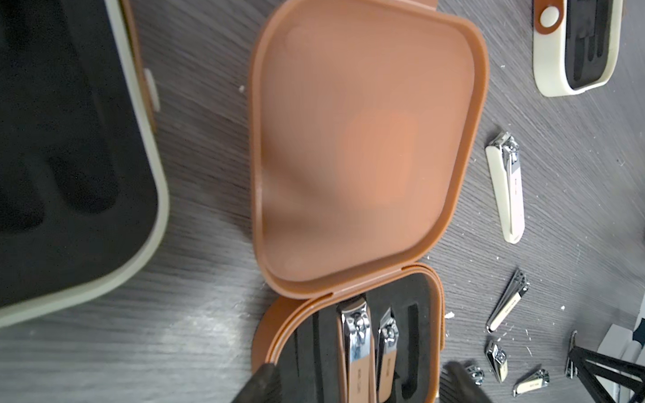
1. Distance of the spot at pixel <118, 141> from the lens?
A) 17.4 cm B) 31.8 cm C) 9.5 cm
C
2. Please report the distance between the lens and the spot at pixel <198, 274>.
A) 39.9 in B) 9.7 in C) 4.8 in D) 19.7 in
C
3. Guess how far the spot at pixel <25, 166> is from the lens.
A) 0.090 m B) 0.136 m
A
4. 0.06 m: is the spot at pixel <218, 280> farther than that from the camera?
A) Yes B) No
A
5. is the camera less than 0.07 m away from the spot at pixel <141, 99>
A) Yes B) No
B
